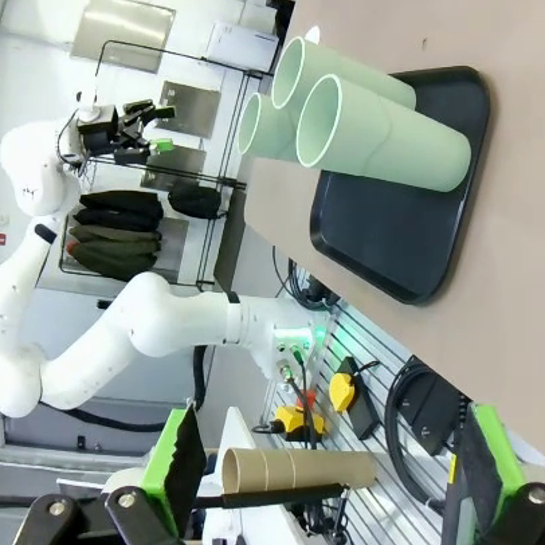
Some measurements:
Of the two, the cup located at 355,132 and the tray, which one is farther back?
the tray
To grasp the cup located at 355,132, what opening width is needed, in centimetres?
approx. 7.3 cm
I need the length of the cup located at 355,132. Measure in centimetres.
approx. 17.1 cm
